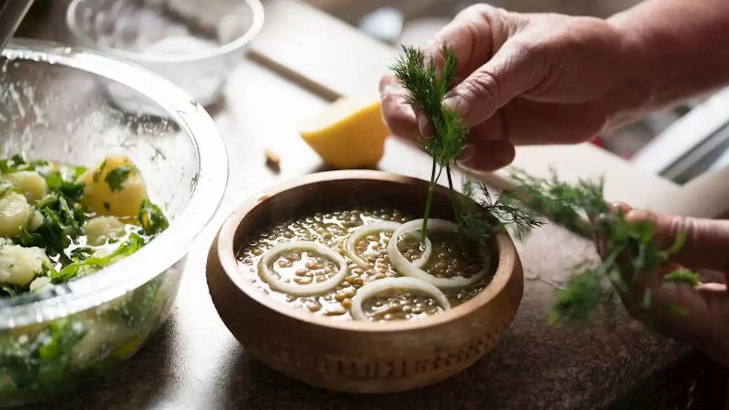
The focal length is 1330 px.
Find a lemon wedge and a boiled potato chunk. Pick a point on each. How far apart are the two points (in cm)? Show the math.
Lemon wedge: pixel (348, 132), depth: about 94.4 cm
Boiled potato chunk: pixel (111, 188), depth: about 84.3 cm
Offset across the image: about 15.4 cm
Depth offset = 94.4 - 84.3 = 10.1 cm
Distance = sqrt(offset across the image^2 + depth offset^2) = sqrt(15.4^2 + 10.1^2) = 18.4 cm
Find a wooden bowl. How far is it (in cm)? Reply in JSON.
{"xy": [356, 339], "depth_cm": 70.9}
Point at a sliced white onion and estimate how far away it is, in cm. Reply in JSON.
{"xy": [421, 273], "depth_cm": 77.4}
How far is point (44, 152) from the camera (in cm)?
93.0
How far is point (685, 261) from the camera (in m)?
0.79
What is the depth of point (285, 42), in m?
1.14
